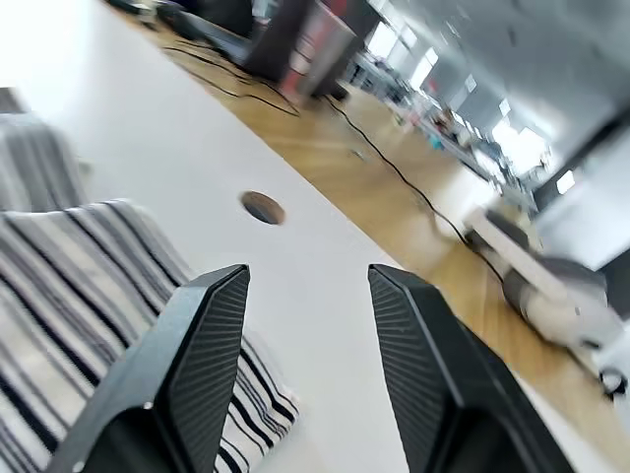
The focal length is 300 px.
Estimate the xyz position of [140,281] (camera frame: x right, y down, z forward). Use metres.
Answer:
(-0.101, 0.016, 0.173)

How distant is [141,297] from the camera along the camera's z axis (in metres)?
0.168

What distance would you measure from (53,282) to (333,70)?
0.741 meters

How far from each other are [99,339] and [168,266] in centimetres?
5.7

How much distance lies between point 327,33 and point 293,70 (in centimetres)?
9.6

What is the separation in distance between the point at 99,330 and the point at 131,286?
2.9 cm

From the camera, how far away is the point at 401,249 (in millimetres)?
411

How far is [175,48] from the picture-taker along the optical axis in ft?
1.759

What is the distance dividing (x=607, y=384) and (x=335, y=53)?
0.748 meters

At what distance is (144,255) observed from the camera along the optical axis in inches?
7.23

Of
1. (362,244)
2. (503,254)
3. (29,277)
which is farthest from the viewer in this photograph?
(503,254)

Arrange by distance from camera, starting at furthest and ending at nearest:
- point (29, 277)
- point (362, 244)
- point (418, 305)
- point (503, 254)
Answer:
1. point (503, 254)
2. point (362, 244)
3. point (29, 277)
4. point (418, 305)

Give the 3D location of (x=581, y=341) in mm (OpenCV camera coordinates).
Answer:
(393, 130, 438)

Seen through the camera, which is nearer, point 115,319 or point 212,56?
point 115,319

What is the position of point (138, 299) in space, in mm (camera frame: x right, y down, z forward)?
(-98, 25, 167)

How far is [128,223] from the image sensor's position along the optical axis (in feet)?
0.620

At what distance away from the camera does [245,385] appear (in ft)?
0.549

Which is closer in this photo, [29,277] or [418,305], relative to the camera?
[418,305]

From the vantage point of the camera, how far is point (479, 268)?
0.521m

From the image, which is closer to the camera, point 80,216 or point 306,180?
point 80,216

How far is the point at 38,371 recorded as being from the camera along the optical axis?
125mm

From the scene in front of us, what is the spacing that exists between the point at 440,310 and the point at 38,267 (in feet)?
0.607

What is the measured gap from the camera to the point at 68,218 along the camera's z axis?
0.167m
